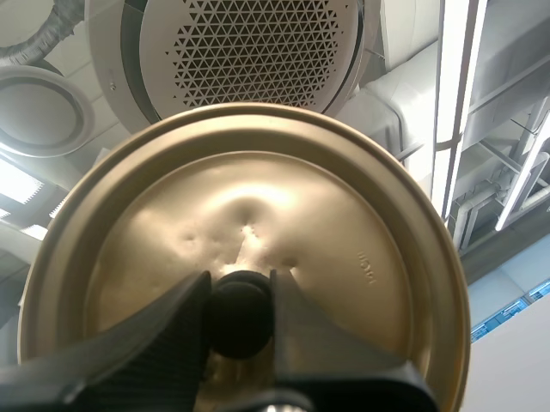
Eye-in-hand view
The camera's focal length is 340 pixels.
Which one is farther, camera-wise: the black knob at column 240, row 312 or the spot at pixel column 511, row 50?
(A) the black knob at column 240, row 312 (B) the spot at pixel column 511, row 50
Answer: (B)
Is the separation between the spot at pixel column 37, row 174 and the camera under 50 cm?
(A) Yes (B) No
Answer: (B)
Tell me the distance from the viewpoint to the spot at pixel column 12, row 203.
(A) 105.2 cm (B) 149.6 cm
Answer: (A)
